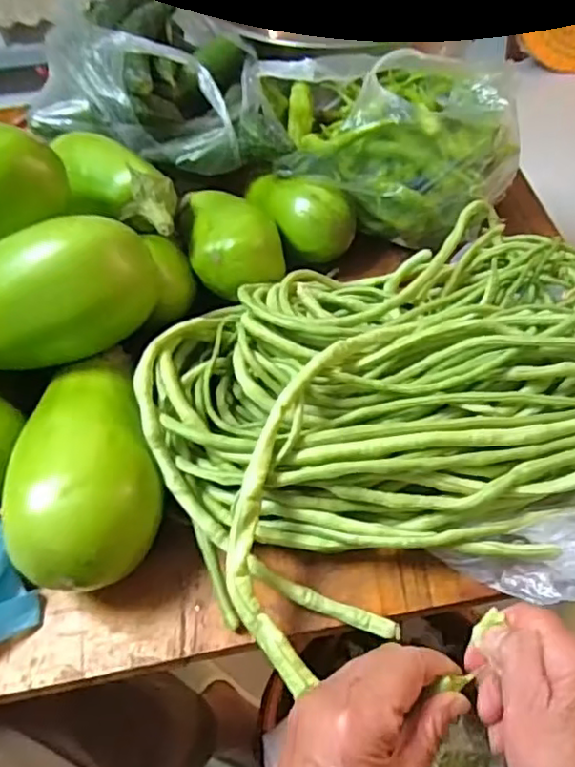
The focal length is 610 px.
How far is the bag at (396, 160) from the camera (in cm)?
58.2
